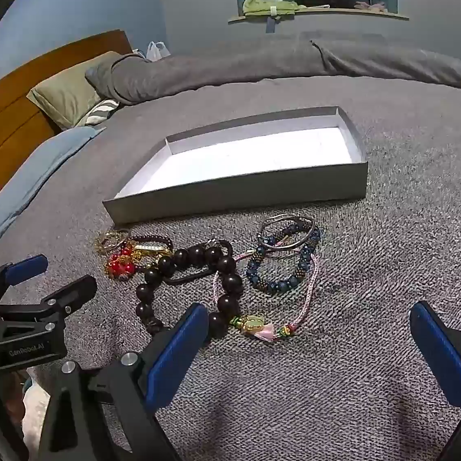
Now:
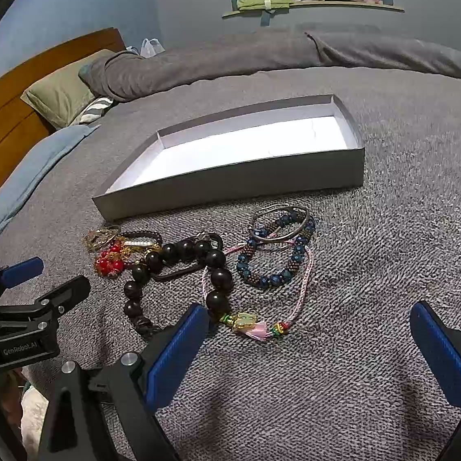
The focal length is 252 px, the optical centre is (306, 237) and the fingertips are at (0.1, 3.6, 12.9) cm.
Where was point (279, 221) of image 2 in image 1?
[286, 230]
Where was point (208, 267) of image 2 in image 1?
[219, 272]
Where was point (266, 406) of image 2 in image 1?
[272, 403]
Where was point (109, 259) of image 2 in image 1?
[121, 262]
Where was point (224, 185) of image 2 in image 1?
[233, 195]
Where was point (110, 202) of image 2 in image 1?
[120, 206]
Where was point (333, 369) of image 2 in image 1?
[336, 369]
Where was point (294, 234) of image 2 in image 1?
[300, 243]
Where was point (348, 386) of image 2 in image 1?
[349, 385]
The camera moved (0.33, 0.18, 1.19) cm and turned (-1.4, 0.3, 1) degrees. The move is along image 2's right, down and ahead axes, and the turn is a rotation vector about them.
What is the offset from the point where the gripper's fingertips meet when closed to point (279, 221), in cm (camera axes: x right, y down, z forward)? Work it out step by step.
Same point in image 1: (286, 230)
Lens distortion: small
Corrected for the turn = (286, 230) rotated by (1.4, -0.3, -1) degrees = (284, 224)
Parallax in x = 284 − 279 = 5 px, too small to triangulate
Depth ≈ 19.3 cm
Right of the camera = (x − centre x) × depth ÷ focal length = (279 − 306) × 19.3 ÷ 252 = -2.1 cm
Down from the camera = (y − centre y) × depth ÷ focal length = (221 − 237) × 19.3 ÷ 252 = -1.2 cm
From the fingertips = (right, down, depth) − fingertips = (-2.1, -1.2, 19.3) − (0.1, 3.6, 12.9) = (-2.2, -4.8, 6.4) cm
Is that point where the fingertips would close? no
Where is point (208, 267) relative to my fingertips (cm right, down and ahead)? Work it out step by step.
Same point in image 1: (219, 272)
Lens distortion: too large to triangulate
Depth ≈ 16.2 cm
Right of the camera ≈ -6.7 cm
Down from the camera ≈ 2.1 cm
From the fingertips = (right, down, depth) − fingertips = (-6.7, 2.1, 16.2) − (0.1, 3.6, 12.9) = (-6.8, -1.5, 3.3) cm
Is that point where the fingertips would close? no
